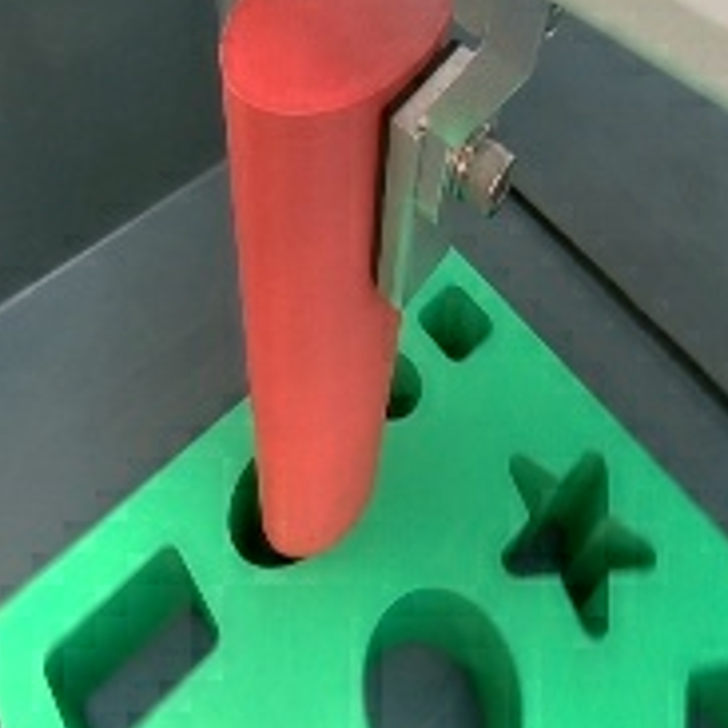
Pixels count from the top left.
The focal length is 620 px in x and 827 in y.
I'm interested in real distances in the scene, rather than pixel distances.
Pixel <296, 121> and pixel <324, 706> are 15.6 centimeters apart.
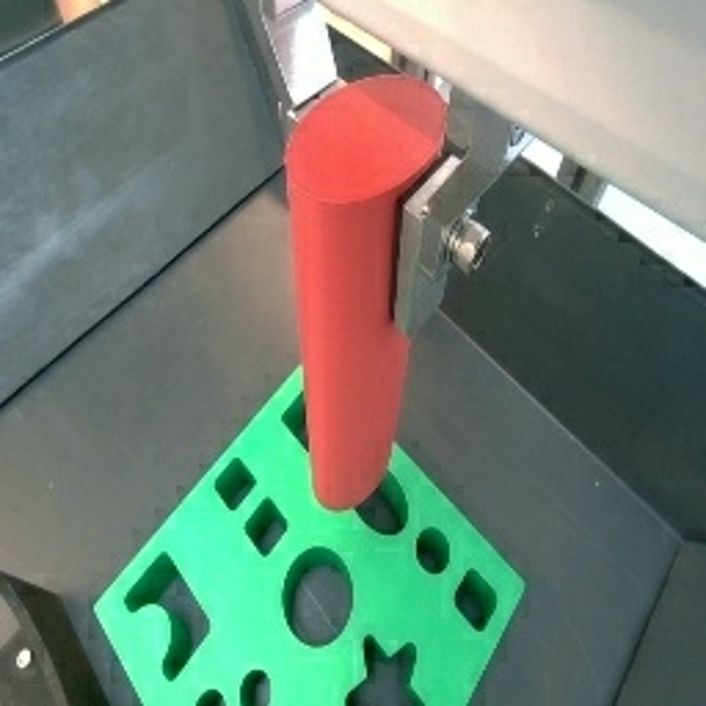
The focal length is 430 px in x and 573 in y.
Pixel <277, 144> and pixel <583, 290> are 40.3 centimeters apart.
